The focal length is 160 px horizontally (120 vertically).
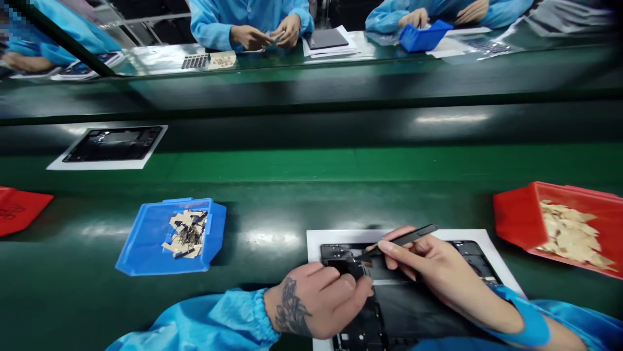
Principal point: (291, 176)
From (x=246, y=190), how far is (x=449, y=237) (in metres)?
0.37

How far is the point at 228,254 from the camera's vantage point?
0.892 ft

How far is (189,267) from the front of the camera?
0.23m

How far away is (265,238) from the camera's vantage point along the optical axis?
0.911 feet

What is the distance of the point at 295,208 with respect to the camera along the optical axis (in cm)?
30.1

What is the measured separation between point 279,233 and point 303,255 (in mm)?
61

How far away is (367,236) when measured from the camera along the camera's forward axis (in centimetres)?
26.2

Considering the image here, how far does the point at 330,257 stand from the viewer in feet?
0.82

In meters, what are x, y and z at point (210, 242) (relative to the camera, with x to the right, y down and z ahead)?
(-0.122, 0.131, 0.233)

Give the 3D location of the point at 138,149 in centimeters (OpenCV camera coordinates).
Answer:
(-43.1, -10.1, 43.5)

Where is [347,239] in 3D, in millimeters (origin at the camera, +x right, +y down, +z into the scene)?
(94, 140, 262)

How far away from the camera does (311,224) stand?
0.28 metres

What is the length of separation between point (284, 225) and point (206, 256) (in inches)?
5.14

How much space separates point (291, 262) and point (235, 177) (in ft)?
0.81

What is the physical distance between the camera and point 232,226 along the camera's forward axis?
29.5cm

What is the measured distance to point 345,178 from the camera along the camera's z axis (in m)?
0.33

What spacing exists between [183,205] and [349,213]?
1.096 feet
